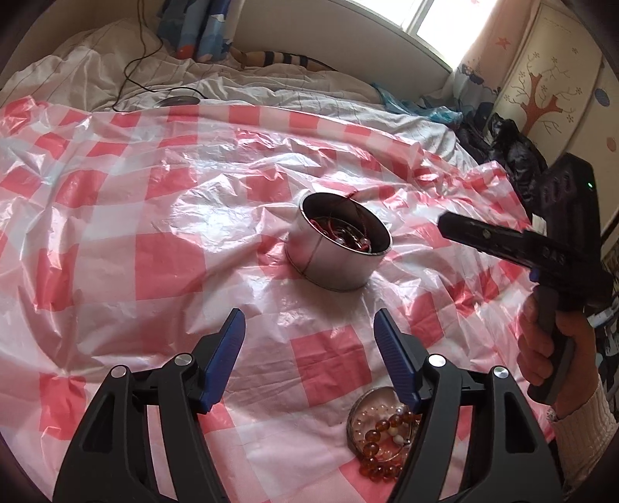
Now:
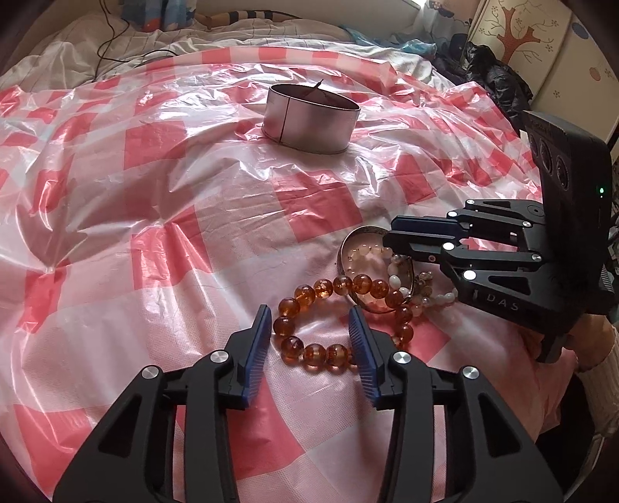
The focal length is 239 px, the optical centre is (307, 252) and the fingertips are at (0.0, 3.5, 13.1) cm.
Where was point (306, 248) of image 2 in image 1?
[317, 412]
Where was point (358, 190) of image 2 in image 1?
[373, 349]
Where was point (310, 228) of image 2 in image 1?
[323, 395]
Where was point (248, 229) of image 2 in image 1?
[267, 395]
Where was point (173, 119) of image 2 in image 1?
[189, 232]
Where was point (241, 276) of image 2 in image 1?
[259, 437]
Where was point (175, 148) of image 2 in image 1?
[191, 282]
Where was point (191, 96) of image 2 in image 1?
[211, 188]
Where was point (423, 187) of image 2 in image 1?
[434, 330]
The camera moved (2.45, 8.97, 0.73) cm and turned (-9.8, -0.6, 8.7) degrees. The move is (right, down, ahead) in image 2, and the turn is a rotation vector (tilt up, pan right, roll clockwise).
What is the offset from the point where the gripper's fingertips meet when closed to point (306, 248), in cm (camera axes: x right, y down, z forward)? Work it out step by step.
In image 1: (317, 412)
Lens distortion: too large to triangulate
Depth ≈ 15.3 cm
Right of the camera = (x - centre x) × depth / focal length = (306 - 307) × 15.3 / 239 = -0.1 cm
Down from the camera = (y - centre y) × depth / focal length = (248 - 252) × 15.3 / 239 = -0.3 cm
Offset = (right, down, depth) - fingertips = (-0.1, -0.3, 15.3) - (0.0, 3.5, 13.1) = (-0.1, -3.8, 2.2) cm
Would the fingertips close on that exact spot? no
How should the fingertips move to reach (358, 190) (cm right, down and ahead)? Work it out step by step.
In image 1: (373, 349)
Lens distortion: too large to triangulate
Depth ≈ 18.4 cm
Right of the camera ≈ 4.0 cm
Down from the camera ≈ -5.0 cm
Offset = (right, down, depth) - fingertips = (4.0, -5.0, 18.4) - (0.0, 3.5, 13.1) = (4.0, -8.5, 5.3) cm
Would the fingertips close on that exact spot? no
